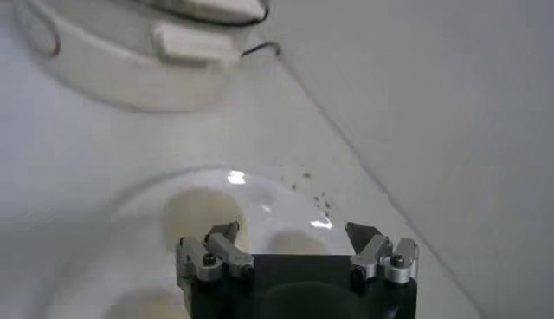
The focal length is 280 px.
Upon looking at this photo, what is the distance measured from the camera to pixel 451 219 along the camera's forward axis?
452 millimetres

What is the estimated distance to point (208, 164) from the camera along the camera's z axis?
1.190ft

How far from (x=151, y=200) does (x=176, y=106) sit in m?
0.154

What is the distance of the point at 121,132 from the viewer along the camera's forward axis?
1.087 feet

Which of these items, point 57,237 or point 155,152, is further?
point 155,152

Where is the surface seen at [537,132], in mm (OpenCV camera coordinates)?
(324, -36, 355)

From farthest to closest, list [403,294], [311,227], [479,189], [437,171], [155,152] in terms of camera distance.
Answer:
[437,171] > [479,189] > [311,227] > [155,152] > [403,294]

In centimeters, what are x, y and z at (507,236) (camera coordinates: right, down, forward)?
(32.2, 10.6, 39.7)

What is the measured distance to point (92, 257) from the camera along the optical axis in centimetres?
23.7

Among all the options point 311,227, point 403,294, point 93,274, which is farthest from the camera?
point 311,227

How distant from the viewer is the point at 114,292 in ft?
0.784

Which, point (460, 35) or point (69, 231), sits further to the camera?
point (460, 35)

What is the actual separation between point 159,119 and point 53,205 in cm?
15.2

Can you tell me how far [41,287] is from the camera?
0.738 feet

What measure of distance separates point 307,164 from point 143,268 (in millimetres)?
273

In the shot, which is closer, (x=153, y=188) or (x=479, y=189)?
(x=153, y=188)

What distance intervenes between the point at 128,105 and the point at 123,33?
0.316 ft

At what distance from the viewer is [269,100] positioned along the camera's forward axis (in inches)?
19.50

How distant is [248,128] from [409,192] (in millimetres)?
303

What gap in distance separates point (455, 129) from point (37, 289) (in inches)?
20.53

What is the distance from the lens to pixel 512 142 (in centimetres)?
37.6

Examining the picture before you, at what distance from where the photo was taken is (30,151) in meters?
0.275

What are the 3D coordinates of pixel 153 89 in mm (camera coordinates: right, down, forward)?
(-162, -90, 360)
